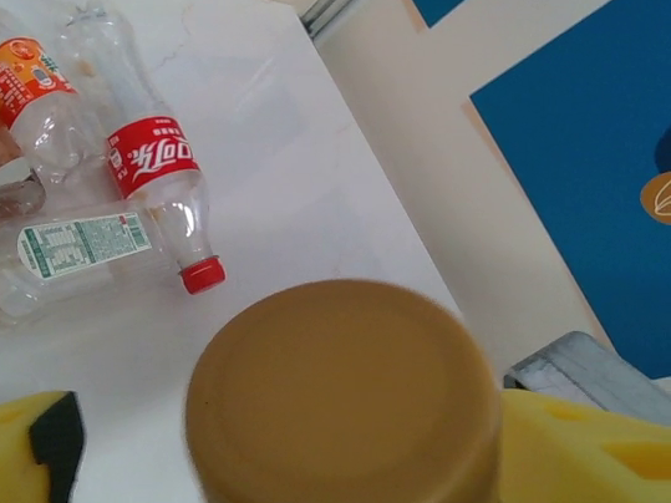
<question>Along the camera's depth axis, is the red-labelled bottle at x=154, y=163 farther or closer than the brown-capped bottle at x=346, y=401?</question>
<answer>Farther</answer>
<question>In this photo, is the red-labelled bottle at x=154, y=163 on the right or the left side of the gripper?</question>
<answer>Left</answer>
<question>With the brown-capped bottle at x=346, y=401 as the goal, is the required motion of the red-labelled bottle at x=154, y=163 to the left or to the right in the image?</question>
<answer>Right</answer>
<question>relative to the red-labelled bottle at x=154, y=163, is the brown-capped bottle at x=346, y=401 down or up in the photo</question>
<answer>Down</answer>
